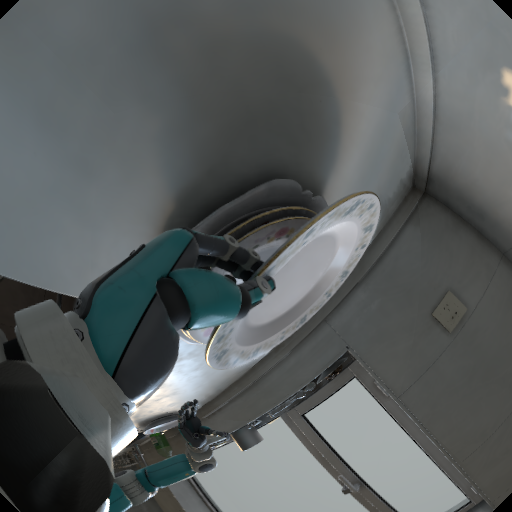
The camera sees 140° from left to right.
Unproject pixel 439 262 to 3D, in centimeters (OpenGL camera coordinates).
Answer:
(53.6, -1.9, -44.9)

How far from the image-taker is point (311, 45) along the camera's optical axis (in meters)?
0.127

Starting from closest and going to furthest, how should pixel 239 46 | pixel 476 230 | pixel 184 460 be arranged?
pixel 239 46
pixel 184 460
pixel 476 230

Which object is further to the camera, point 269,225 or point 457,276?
point 457,276

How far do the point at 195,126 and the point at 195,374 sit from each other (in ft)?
1.654

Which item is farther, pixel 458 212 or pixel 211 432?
pixel 458 212

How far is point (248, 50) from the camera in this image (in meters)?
0.112

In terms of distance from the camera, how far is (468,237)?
15.81 inches

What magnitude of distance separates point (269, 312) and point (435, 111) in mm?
515

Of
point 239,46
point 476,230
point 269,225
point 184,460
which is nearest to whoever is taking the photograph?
point 239,46

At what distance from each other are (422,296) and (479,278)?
0.680ft

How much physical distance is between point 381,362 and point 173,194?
0.635m

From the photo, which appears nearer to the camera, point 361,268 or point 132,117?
point 132,117

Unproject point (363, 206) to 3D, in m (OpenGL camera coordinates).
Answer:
(0.086, 0.040, -0.150)

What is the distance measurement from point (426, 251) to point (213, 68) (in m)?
0.665

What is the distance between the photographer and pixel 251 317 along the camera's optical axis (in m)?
0.193

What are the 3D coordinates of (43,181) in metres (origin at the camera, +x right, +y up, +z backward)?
(-0.153, 0.054, -0.089)

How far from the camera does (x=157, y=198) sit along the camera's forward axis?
15.9 cm

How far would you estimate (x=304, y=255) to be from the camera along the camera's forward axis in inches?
6.96

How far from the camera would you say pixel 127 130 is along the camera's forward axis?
0.363ft

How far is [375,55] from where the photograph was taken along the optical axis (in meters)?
0.159

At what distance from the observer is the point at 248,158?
185 millimetres

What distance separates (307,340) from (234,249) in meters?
0.600
